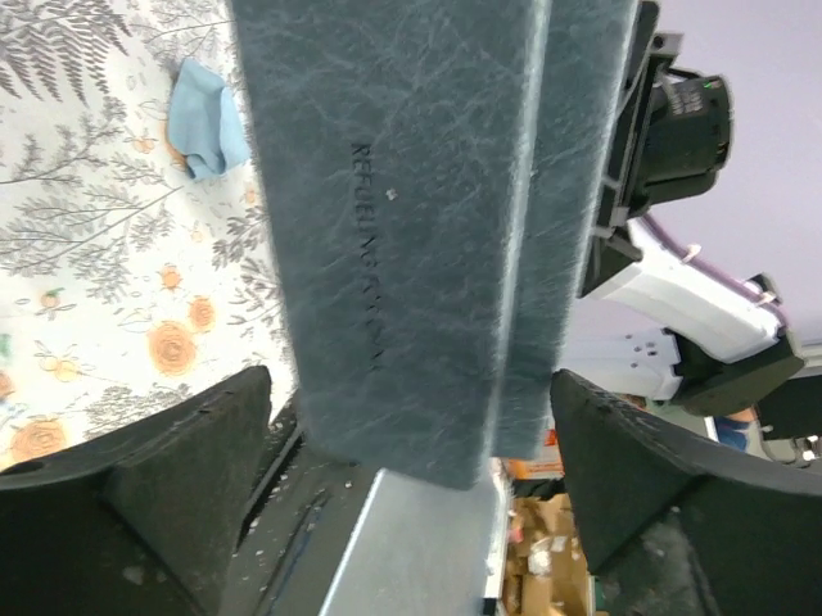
The light-blue cloth @ (207, 134): nearer than 82 centimetres to the end effector's fingertips? True or false?
Answer: true
